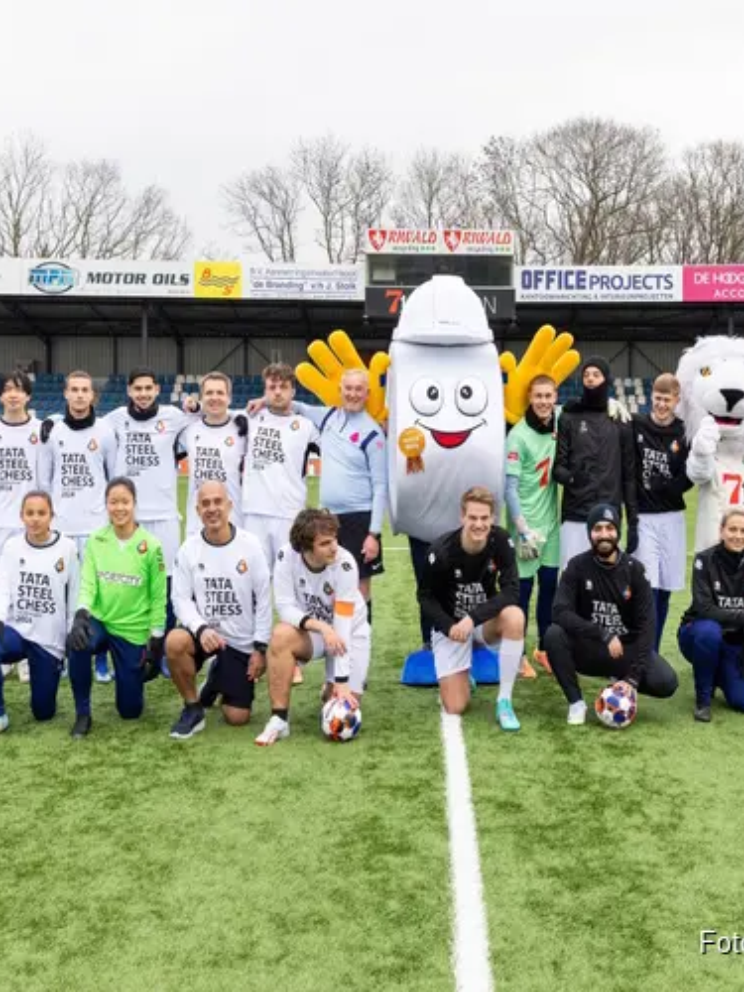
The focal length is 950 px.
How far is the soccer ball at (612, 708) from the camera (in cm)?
516.4
